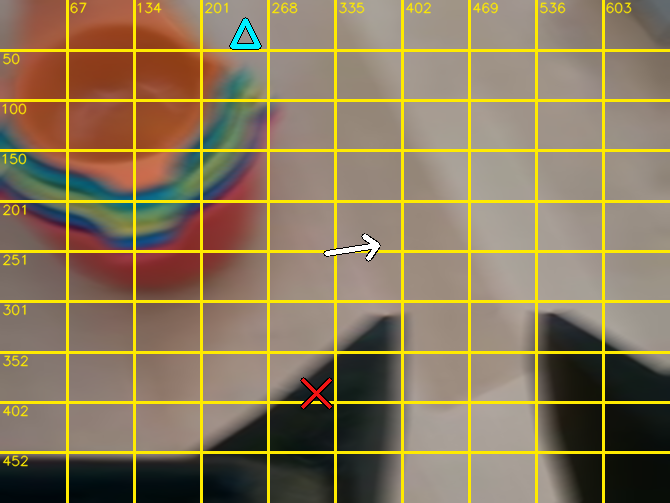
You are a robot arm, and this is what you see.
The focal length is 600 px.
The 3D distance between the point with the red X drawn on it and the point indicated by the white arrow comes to 17.9 centimetres.
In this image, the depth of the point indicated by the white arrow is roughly 25.0 centimetres.
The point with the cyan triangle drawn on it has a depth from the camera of 29.8 centimetres.
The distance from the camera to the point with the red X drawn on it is 7.3 centimetres.
